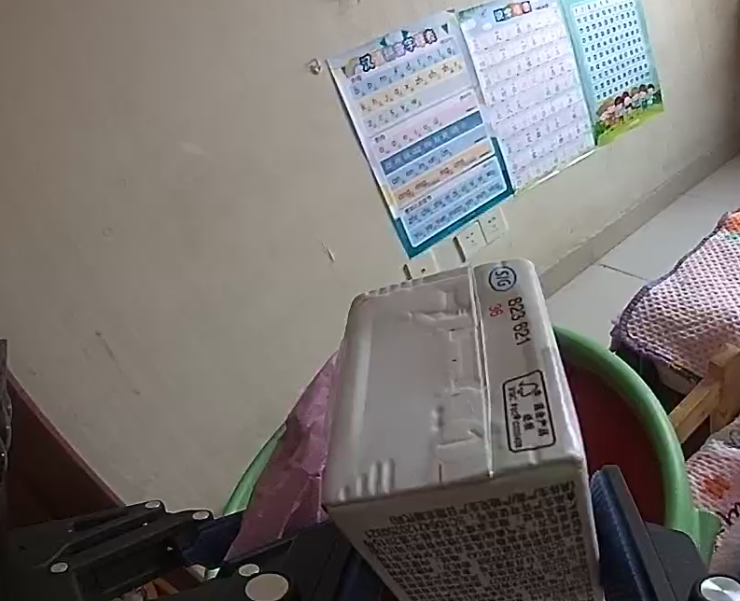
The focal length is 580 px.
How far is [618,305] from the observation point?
63.19 inches

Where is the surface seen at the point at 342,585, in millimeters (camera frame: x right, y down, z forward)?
(-6, 44, 81)

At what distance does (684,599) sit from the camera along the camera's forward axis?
6.6 centimetres

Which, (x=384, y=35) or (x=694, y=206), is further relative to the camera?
(x=694, y=206)

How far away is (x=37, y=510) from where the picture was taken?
1018 millimetres

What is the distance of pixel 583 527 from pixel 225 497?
1.524m

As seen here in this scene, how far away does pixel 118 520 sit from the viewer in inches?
7.75

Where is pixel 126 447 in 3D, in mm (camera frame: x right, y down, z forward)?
(-614, 342, 1296)

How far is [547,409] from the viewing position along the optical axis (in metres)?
0.076

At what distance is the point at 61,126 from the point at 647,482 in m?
1.220

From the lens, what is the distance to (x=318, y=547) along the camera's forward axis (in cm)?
9.2

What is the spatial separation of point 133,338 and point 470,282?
127.6cm

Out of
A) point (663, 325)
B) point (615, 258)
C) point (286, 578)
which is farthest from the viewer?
point (615, 258)

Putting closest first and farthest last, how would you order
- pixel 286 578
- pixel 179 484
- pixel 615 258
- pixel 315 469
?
pixel 286 578, pixel 315 469, pixel 179 484, pixel 615 258

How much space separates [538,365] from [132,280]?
1.259 meters

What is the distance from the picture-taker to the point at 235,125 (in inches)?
47.97

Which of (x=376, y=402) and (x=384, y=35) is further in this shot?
(x=384, y=35)

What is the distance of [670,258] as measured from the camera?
5.511ft

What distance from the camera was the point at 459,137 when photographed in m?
1.480

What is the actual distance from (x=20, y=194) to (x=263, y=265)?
601 millimetres

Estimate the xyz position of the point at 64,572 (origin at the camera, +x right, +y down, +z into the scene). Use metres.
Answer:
(-0.105, 0.084, 0.155)

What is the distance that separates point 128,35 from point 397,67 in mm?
656

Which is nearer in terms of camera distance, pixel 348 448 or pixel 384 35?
pixel 348 448
